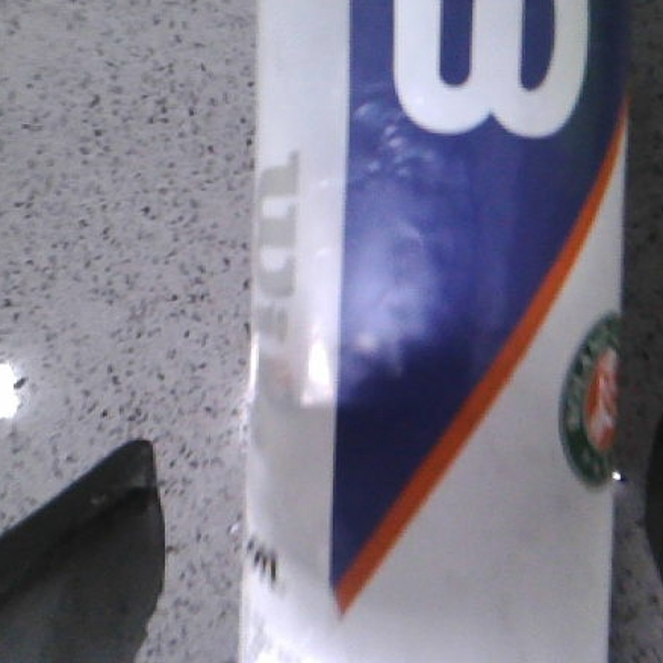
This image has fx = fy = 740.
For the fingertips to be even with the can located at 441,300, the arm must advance 1.2 cm.
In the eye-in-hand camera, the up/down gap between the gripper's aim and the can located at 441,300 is 2.7 cm up.
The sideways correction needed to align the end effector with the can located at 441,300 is 0.5 cm right.
